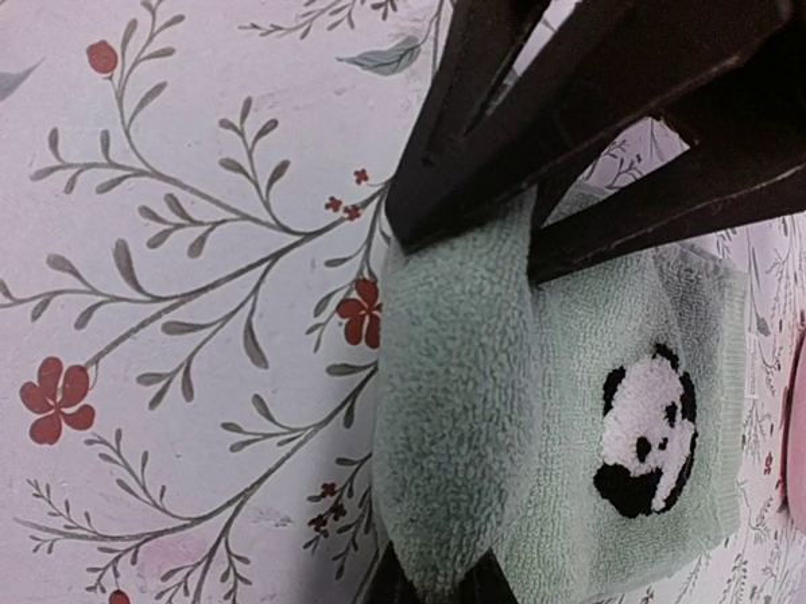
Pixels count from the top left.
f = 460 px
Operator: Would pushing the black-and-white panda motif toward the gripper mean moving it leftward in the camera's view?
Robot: yes
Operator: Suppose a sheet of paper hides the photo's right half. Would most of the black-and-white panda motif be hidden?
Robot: yes
